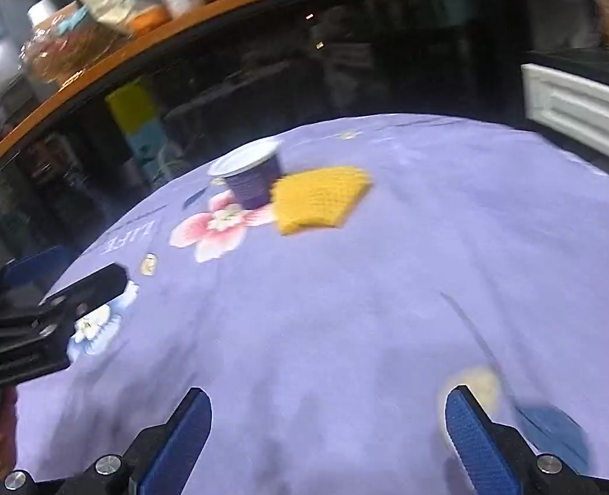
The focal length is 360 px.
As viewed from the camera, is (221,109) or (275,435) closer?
(275,435)

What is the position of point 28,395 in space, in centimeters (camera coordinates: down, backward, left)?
(15.5, -30.1, 32.8)

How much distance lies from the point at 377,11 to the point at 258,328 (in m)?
2.072

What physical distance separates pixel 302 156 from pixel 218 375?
34.8 cm

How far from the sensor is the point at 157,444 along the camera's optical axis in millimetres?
77

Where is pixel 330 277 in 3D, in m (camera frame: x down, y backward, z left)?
(0.023, -0.277, -0.020)

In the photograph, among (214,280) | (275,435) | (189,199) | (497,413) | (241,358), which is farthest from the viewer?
(189,199)

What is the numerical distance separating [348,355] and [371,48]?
1.681 meters

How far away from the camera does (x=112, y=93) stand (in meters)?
1.134

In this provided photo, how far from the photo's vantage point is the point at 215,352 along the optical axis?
25.6cm

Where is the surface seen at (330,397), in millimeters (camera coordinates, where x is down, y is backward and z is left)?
(85, -194, -14)

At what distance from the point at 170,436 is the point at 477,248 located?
237 mm

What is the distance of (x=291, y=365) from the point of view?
22.3cm

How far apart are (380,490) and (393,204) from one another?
0.811 feet

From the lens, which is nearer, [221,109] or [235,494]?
[235,494]

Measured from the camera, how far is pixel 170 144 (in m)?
0.924

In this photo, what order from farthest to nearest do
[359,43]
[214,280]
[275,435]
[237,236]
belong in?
1. [359,43]
2. [237,236]
3. [214,280]
4. [275,435]

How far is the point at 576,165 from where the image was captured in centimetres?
27.3

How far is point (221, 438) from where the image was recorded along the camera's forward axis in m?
0.194

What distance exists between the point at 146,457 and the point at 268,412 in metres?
0.137

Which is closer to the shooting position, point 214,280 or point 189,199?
point 214,280

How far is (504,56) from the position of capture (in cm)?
109.4

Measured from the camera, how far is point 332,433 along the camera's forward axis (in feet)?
0.574
